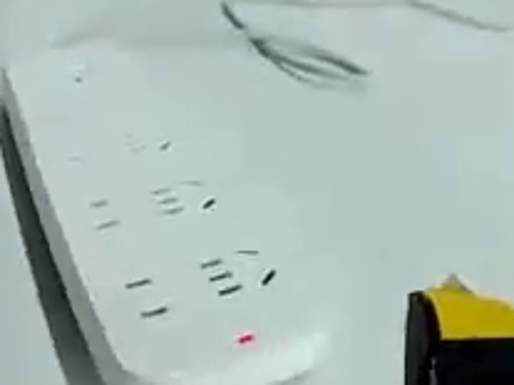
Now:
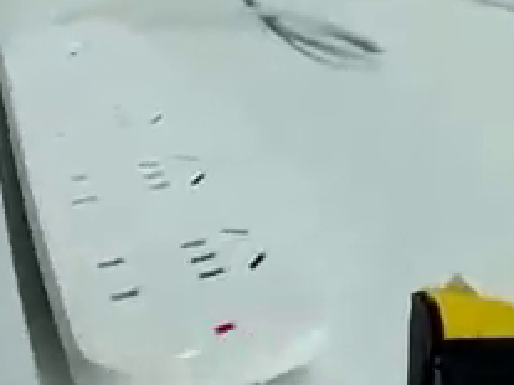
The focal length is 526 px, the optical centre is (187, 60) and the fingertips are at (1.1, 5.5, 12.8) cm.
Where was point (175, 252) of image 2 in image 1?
[196, 271]
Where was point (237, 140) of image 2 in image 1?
[232, 161]
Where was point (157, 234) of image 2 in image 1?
[178, 255]
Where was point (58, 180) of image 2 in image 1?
[79, 204]
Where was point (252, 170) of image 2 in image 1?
[248, 191]
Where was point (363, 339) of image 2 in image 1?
[358, 347]
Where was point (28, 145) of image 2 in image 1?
[43, 168]
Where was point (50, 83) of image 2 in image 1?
[59, 107]
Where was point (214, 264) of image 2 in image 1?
[231, 282]
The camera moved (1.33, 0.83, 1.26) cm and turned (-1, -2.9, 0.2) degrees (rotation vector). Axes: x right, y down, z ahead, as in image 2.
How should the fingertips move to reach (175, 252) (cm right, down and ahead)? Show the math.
Same point in image 1: (196, 271)
Lens distortion: noticeable, but triangulation still works here
Corrected for the turn = (196, 271) rotated by (1, 2.9, -0.2) degrees = (223, 261)
Parallax in x = 223 − 175 = 48 px
Pixels from centre = 223 − 187 = 36 px
Depth = (focal length × move right − pixels from centre × move ahead) ÷ parallax = (526 × 1.33 − 36 × 1.26) ÷ 48 = (699.58 − 45.36) ÷ 48 = 654.22 ÷ 48 = 13.6 cm
Right of the camera ≈ -0.3 cm
Down from the camera ≈ 5.2 cm
From the fingertips = (right, down, depth) − fingertips = (-0.3, 5.2, 13.6) − (1.1, 5.5, 12.8) = (-1.4, -0.3, 0.8) cm
Would closing now pinch that exact spot? maybe
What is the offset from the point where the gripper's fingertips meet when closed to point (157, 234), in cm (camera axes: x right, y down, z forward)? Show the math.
Same point in image 1: (178, 255)
Lens distortion: small
Corrected for the turn = (178, 255) rotated by (1, 2.9, -0.2) degrees = (205, 245)
Parallax in x = 205 − 157 = 48 px
Pixels from centre = 205 − 187 = 18 px
Depth = (focal length × move right − pixels from centre × move ahead) ÷ parallax = (526 × 1.33 − 18 × 1.26) ÷ 48 = (699.58 − 22.68) ÷ 48 = 676.9 ÷ 48 = 14.1 cm
Right of the camera ≈ -0.8 cm
Down from the camera ≈ 4.9 cm
From the fingertips = (right, down, depth) − fingertips = (-0.8, 4.9, 14.1) − (1.1, 5.5, 12.8) = (-1.9, -0.6, 1.3) cm
Would closing now pinch that exact spot? maybe
